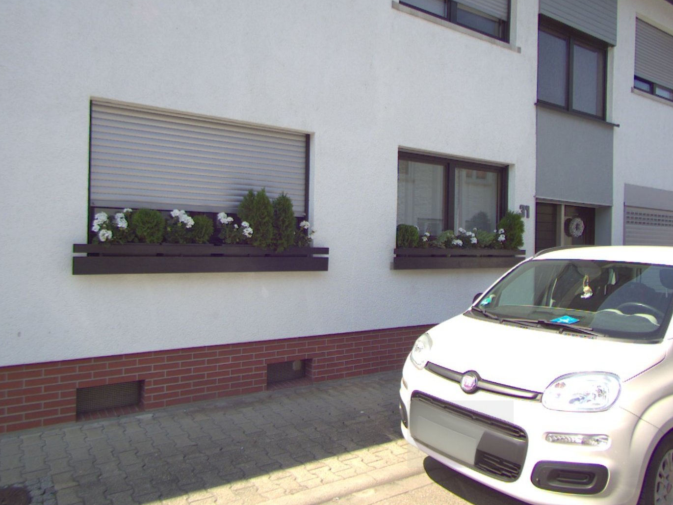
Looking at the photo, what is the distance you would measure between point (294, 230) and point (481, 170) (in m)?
3.74

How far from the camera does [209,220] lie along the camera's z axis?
472 centimetres

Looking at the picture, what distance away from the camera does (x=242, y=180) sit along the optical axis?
187 inches

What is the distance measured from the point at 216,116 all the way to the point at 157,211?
1.04m

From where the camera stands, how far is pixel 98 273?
3778 mm

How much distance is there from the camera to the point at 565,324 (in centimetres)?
323

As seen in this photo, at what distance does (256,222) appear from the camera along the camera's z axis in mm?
4530

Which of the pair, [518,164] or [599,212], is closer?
[518,164]

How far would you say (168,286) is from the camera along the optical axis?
13.5 ft

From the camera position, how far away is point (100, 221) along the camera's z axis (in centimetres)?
405

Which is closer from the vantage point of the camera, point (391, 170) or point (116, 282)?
point (116, 282)

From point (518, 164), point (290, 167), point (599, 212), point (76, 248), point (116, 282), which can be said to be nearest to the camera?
point (76, 248)

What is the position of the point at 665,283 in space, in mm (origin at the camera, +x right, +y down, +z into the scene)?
(2102, 190, 3316)

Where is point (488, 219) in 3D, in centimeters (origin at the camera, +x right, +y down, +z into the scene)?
(223, -48, 742)

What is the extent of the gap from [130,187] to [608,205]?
7.77m

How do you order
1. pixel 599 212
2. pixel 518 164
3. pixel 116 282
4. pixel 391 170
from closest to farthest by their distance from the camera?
pixel 116 282 → pixel 391 170 → pixel 518 164 → pixel 599 212

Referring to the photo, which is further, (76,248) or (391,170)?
(391,170)

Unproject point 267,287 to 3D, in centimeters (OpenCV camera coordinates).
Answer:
(-69, 33, 475)

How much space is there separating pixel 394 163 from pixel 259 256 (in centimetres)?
259

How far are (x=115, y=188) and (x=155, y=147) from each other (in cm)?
49

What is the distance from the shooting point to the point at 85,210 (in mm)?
4120

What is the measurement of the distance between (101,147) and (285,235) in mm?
1799

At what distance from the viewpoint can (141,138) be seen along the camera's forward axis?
4080 mm
